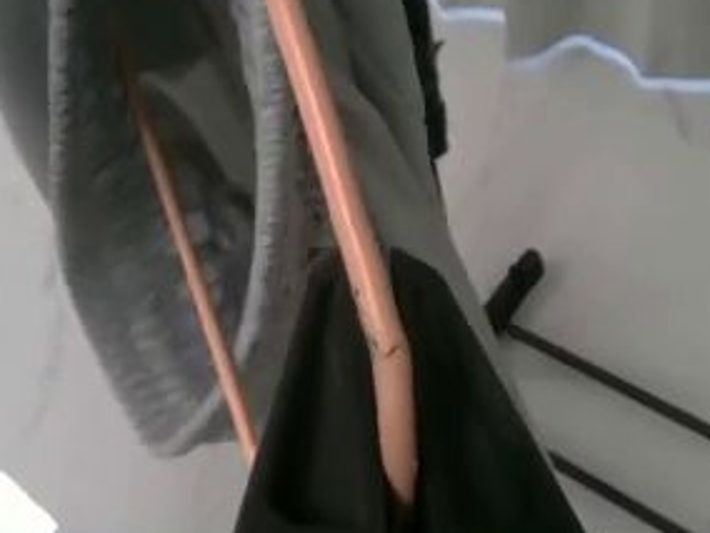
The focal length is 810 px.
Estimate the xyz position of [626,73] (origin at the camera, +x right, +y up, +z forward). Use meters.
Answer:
(0.475, 0.338, 1.462)

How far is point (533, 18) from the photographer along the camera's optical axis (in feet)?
4.80

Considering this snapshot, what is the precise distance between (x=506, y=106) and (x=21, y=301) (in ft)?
3.13

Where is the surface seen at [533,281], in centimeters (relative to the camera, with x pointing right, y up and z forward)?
(27.3, -2.4, 126.1)

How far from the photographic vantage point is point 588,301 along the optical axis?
124.0 centimetres

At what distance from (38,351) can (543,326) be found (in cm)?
85.4

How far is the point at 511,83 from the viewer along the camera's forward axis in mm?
1507

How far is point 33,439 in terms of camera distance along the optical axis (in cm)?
128.6

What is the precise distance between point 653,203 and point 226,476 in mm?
792

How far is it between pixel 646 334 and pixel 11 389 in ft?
3.38

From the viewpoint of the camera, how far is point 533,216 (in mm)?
1342

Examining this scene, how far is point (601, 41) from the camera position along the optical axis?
1.48 m

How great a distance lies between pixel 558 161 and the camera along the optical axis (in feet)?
4.57

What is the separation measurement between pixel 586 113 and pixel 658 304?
39.1 cm

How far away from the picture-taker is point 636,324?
1.21 meters

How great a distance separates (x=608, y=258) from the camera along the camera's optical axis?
1273 millimetres

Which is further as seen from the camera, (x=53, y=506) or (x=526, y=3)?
(x=526, y=3)

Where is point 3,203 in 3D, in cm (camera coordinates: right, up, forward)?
(-71.3, 12.7, 159.9)

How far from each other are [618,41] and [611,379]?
2.059ft
